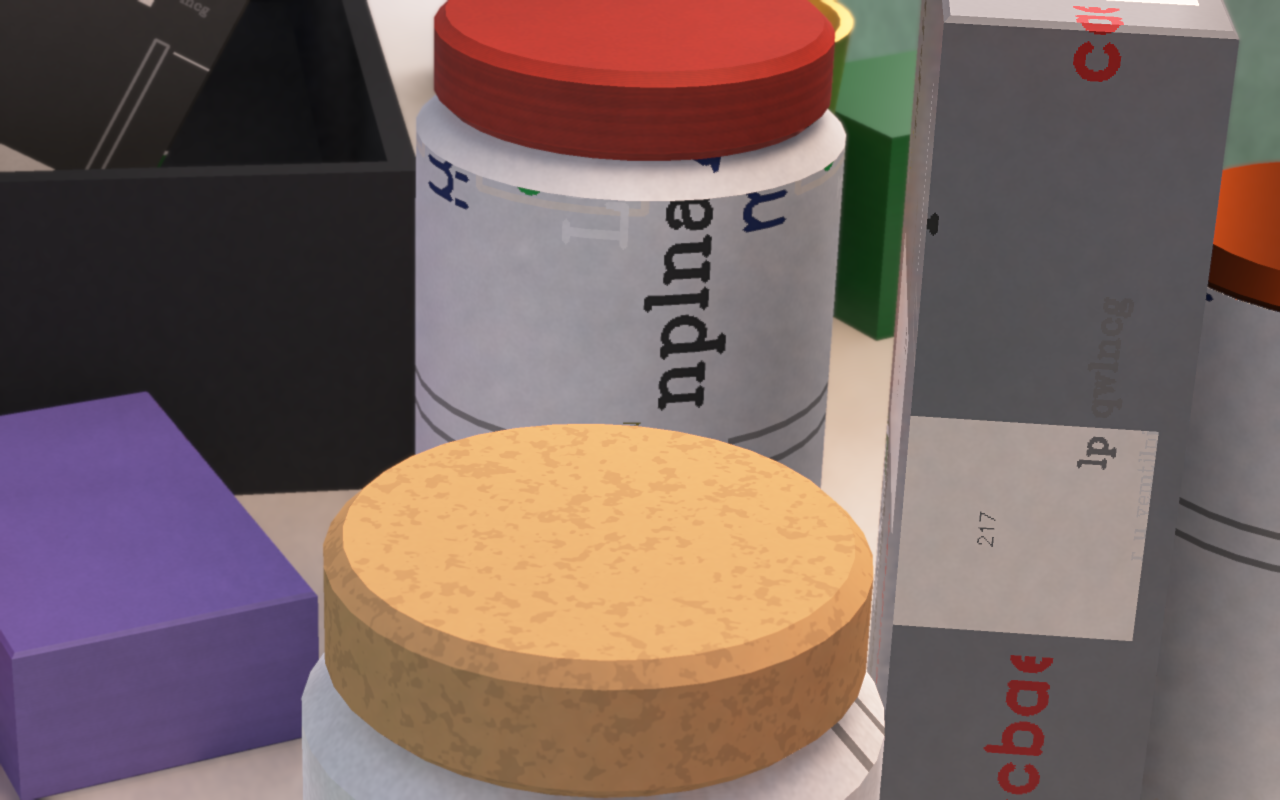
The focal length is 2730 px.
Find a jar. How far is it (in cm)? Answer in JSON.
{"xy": [593, 627], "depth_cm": 25.9}
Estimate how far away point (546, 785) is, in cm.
25.7
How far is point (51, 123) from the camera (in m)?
0.61
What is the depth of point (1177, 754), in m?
0.45
